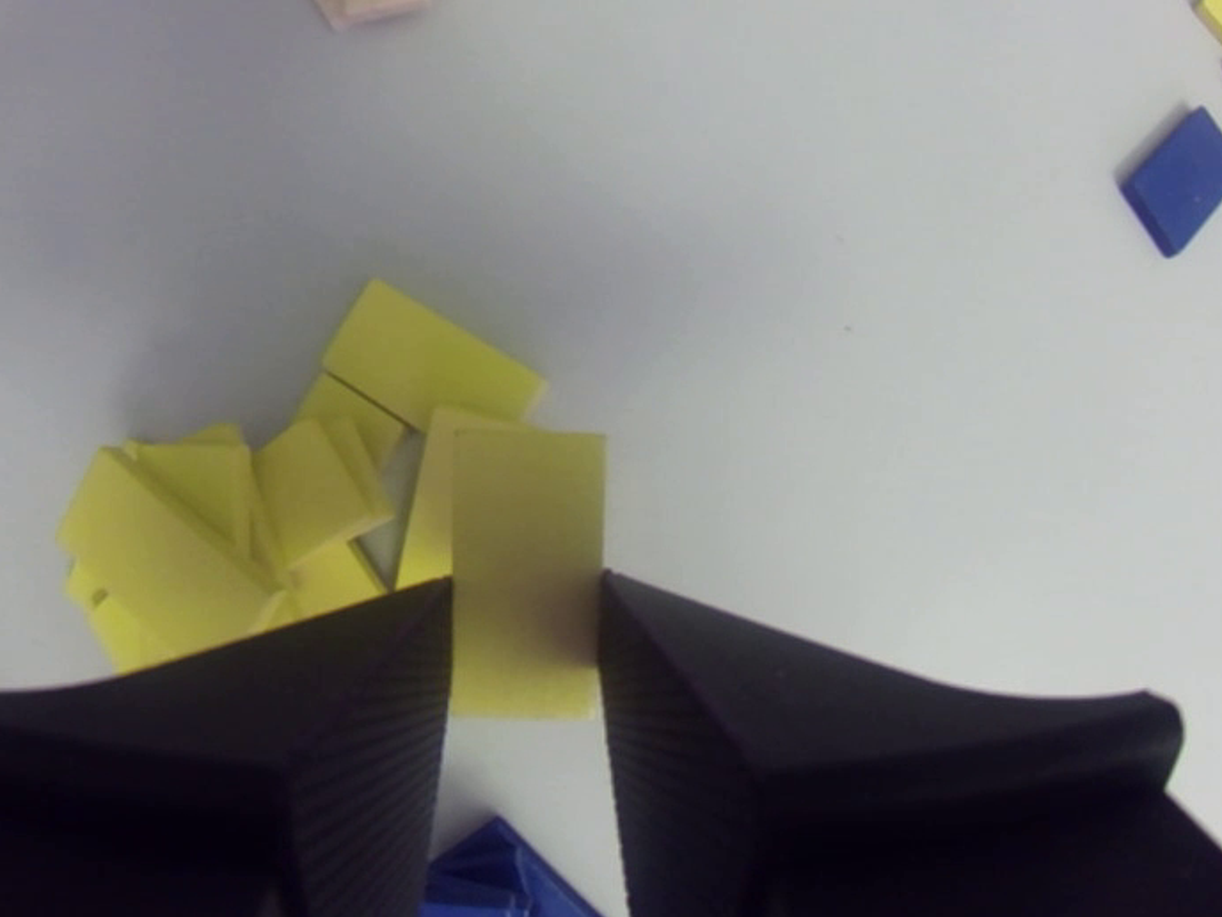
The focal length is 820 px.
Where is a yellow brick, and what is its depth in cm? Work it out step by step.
Location: (404, 358)
Endpoints: (404, 420), (459, 329)
Span in the image = sqrt((459 - 404)**2 + (420 - 329)**2) = 106 px
Actual span ~ 2.1 cm
Depth = focal length * actual span / span in the image = 820 * 2.1 / 106 = 16.2 cm
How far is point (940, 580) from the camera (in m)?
0.148
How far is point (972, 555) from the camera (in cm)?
14.7
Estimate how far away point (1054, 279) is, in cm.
15.1
